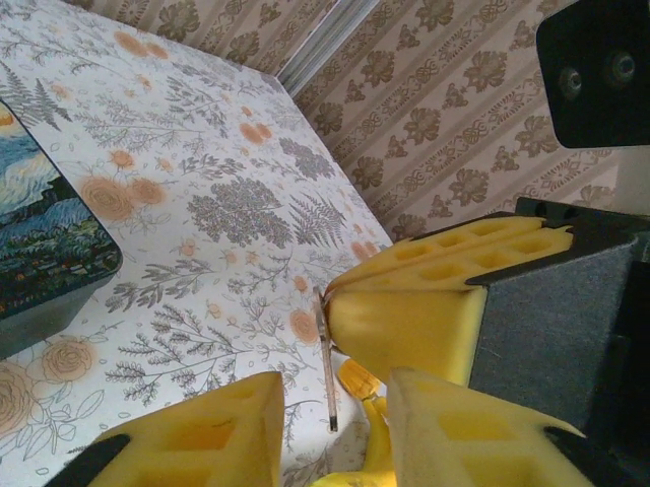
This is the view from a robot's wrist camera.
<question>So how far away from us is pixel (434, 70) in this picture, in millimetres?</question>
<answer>Approx. 697 millimetres</answer>
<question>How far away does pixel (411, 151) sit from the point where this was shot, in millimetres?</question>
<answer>Approx. 738 millimetres</answer>
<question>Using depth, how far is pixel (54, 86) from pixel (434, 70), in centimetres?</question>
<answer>Approx. 57.8 centimetres</answer>
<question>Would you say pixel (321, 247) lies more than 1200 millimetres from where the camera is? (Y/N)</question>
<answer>N</answer>
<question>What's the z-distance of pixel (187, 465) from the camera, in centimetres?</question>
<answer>Approx. 5.9 centimetres</answer>
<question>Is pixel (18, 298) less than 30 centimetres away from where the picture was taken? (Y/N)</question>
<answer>Y</answer>
